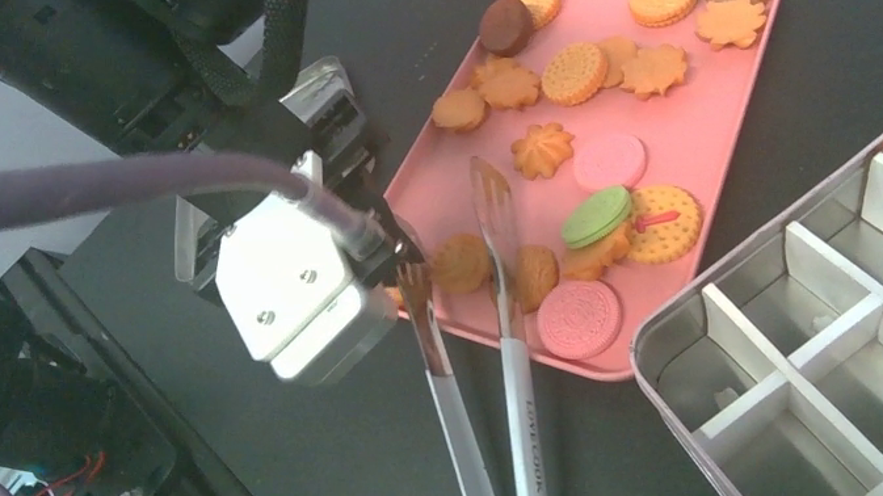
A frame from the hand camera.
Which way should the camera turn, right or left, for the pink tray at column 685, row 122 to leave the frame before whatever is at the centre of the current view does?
left
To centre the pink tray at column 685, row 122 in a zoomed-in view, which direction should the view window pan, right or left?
right
